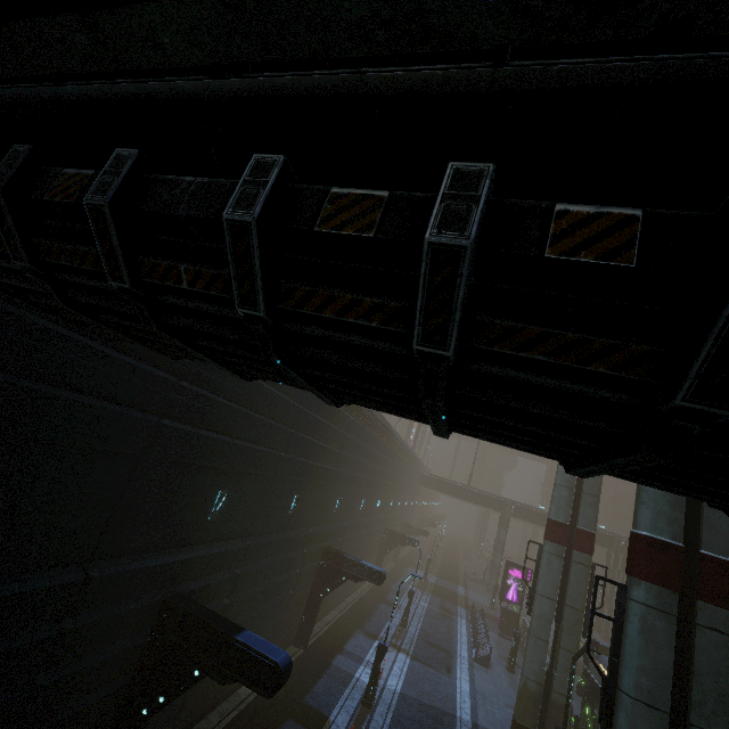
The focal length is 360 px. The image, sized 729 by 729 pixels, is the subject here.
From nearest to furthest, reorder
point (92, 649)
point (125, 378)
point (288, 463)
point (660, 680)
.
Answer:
point (125, 378), point (92, 649), point (660, 680), point (288, 463)

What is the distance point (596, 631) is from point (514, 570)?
25.7 meters

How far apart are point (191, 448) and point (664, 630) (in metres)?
12.2

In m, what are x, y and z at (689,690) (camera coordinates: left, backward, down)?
(-7.35, -8.23, 7.37)

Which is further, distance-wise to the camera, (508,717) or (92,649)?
(508,717)

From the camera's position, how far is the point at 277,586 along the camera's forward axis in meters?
15.6

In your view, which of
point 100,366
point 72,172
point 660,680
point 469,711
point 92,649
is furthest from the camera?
point 469,711

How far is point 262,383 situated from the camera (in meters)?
11.3

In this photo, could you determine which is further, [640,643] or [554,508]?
[554,508]

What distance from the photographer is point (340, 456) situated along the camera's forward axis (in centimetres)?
1933

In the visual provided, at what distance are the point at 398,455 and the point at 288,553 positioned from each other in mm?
19708

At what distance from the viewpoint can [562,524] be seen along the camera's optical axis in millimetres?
18750

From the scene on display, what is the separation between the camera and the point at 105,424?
22.3ft

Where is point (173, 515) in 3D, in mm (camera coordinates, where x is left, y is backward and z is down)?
(4838, -9242, 3827)

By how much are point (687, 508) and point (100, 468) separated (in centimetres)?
1383

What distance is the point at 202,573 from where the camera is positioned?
1052 centimetres

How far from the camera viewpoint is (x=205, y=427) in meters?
9.41

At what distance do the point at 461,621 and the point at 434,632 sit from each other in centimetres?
644

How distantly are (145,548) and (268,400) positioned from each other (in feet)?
16.1

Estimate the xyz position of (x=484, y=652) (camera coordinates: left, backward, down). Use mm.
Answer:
(-8345, -25312, 19973)

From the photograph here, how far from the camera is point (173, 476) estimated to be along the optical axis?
352 inches

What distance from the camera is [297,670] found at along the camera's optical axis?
55.8 feet

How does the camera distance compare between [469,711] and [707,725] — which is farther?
[469,711]
